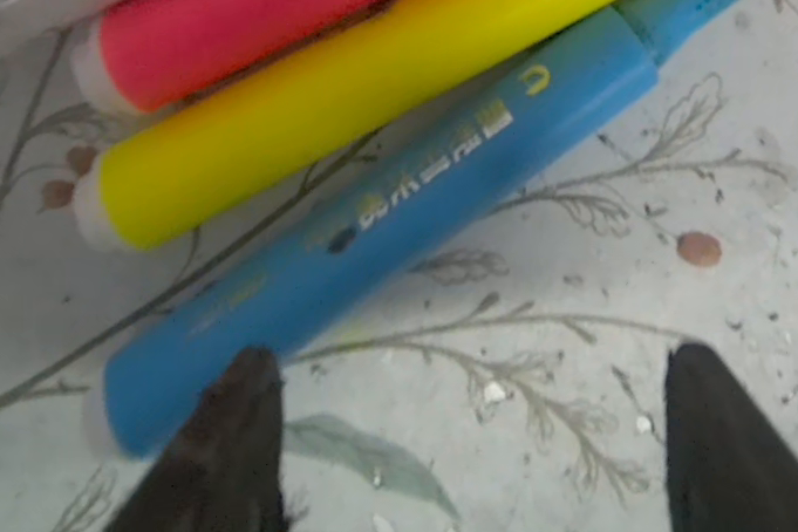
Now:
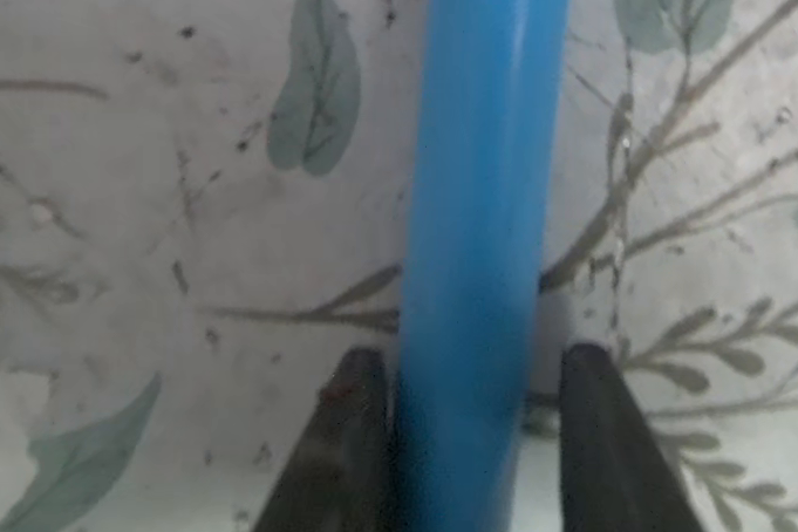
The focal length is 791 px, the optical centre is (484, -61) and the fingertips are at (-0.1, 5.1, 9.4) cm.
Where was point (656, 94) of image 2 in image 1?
out of view
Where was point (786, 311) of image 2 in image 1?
out of view
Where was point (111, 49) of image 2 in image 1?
[723, 318]
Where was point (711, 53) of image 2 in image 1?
out of view
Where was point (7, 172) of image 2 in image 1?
[631, 390]
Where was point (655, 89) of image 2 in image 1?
out of view
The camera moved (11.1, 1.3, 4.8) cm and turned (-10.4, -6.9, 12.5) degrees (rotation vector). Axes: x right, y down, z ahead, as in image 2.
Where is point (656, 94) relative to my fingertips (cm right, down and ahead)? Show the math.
Match in image 1: out of view, so can't triangulate
Depth ≈ 9.4 cm
Right of the camera ≈ 2.1 cm
Down from the camera ≈ 1.7 cm
Offset = (right, down, depth) − fingertips = (2.1, 1.7, 9.4) − (-0.1, 5.1, 9.4) = (2.2, -3.4, 0.0) cm
Would the fingertips close on that exact spot? no
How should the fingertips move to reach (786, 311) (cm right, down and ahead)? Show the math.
Match in image 1: out of view, so can't triangulate
Depth ≈ 10.0 cm
Right of the camera ≈ 3.9 cm
Down from the camera ≈ 4.4 cm
Offset = (right, down, depth) − fingertips = (3.9, 4.4, 10.0) − (-0.1, 5.1, 9.4) = (4.0, -0.7, 0.6) cm
Would the fingertips close on that exact spot? maybe
